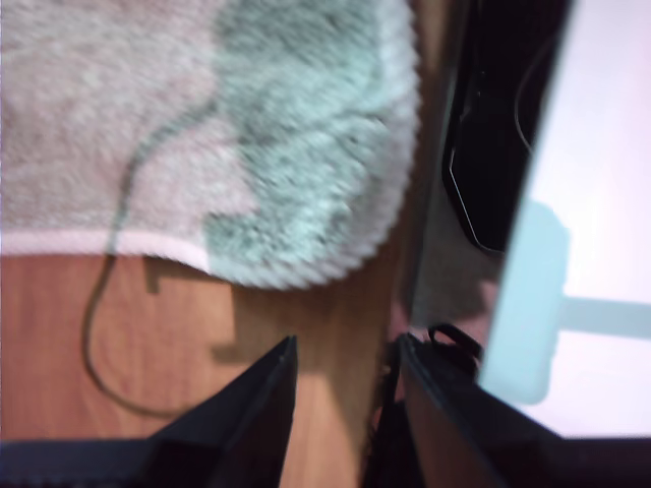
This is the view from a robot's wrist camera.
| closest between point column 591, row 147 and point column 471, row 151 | point column 591, row 147 |
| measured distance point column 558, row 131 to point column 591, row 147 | 0.010 m |
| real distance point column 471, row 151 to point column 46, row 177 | 0.668 m |
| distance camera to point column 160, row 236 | 0.170 m |
